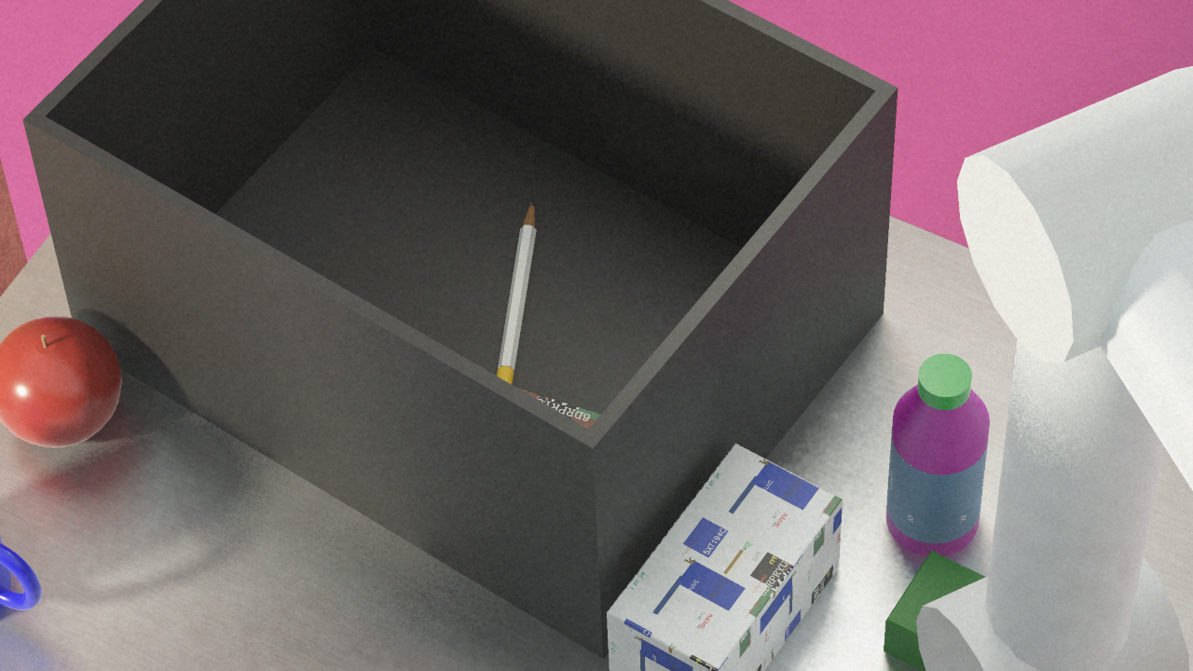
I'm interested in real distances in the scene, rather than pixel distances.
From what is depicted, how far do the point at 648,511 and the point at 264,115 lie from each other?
416mm

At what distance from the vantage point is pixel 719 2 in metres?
2.102

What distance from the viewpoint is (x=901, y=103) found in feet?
10.240

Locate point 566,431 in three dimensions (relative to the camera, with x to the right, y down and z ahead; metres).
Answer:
(-0.016, 0.051, 1.929)

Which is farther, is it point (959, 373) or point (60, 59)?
point (60, 59)

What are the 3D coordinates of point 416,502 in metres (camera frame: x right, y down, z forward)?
(-0.105, 0.097, 2.106)

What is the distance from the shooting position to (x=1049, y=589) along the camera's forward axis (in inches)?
68.93

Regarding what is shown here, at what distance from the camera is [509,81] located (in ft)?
7.537

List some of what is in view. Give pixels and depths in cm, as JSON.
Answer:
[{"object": "bottle", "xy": [938, 459], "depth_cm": 205.2}]

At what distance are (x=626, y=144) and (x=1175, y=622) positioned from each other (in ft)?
1.891

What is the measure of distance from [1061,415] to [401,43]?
82.0 cm

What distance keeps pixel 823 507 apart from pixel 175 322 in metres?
0.398

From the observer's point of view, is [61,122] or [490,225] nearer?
[61,122]

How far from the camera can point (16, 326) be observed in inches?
88.65

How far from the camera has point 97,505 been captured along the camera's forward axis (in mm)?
2173

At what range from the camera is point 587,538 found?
2.002 m

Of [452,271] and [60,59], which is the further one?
[60,59]

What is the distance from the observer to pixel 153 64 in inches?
84.28
